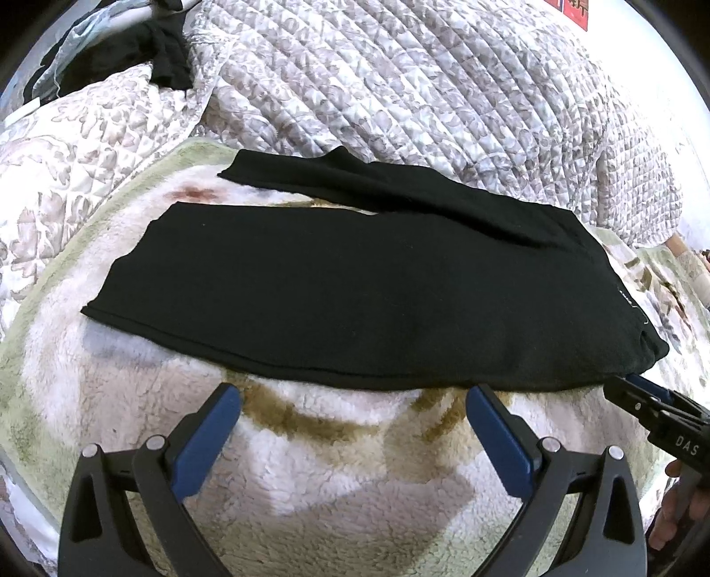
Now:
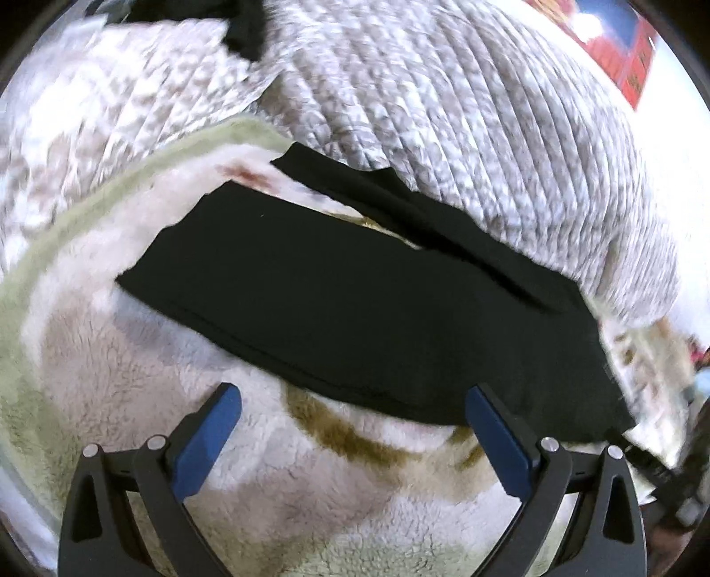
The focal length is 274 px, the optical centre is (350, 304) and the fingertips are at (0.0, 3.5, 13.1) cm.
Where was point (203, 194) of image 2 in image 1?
[150, 221]
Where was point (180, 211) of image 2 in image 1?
[132, 242]
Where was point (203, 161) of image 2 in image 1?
[153, 192]
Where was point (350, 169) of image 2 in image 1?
[302, 159]
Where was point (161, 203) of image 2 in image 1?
[117, 241]
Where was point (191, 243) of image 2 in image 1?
[139, 266]
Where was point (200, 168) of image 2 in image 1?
[150, 200]
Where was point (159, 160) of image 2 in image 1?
[115, 203]
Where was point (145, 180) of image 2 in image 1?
[102, 225]
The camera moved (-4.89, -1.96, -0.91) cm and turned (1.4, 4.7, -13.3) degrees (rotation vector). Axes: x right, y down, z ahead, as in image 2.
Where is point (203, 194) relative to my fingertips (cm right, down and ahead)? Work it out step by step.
Same point in image 1: (150, 221)
Lens distortion: too large to triangulate
Estimated depth ≈ 18.2 cm
Right of the camera ≈ -11.7 cm
Down from the camera ≈ -8.8 cm
From the fingertips = (right, down, depth) - fingertips = (-11.7, -8.8, 18.2) - (0.0, 3.5, 13.1) = (-11.7, -12.3, 5.1) cm
Between the fingers? no
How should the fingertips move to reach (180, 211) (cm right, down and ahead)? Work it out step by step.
Same point in image 1: (132, 242)
Lens distortion: too large to triangulate
Estimated depth ≈ 16.0 cm
Right of the camera ≈ -12.2 cm
Down from the camera ≈ -6.7 cm
From the fingertips = (right, down, depth) - fingertips = (-12.2, -6.7, 16.0) - (0.0, 3.5, 13.1) = (-12.2, -10.2, 2.9) cm
Between the fingers? no
